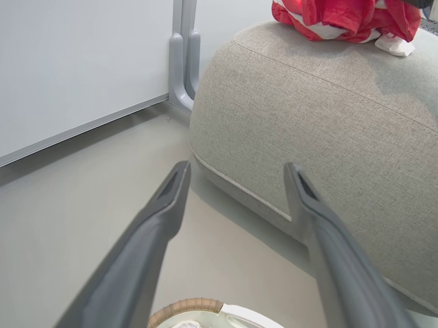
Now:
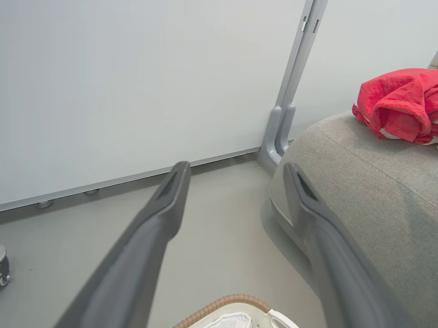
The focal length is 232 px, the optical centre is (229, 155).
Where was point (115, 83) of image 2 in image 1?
out of view
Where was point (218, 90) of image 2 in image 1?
[76, 8]
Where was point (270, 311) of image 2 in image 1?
[223, 309]
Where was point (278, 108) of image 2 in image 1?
[178, 36]
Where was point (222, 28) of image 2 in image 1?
out of view
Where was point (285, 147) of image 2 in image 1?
[197, 86]
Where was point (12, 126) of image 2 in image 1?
out of view
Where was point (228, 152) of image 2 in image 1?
[125, 107]
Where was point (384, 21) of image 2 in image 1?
out of view
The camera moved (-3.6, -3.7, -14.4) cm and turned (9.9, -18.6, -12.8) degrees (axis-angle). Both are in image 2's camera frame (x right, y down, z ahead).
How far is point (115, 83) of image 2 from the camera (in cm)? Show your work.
Same point in image 1: out of view, so can't triangulate
Depth ~ 46.9 cm
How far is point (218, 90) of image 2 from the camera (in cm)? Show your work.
Same point in image 1: (76, 8)
Lens distortion: too large to triangulate
Depth ~ 61.4 cm
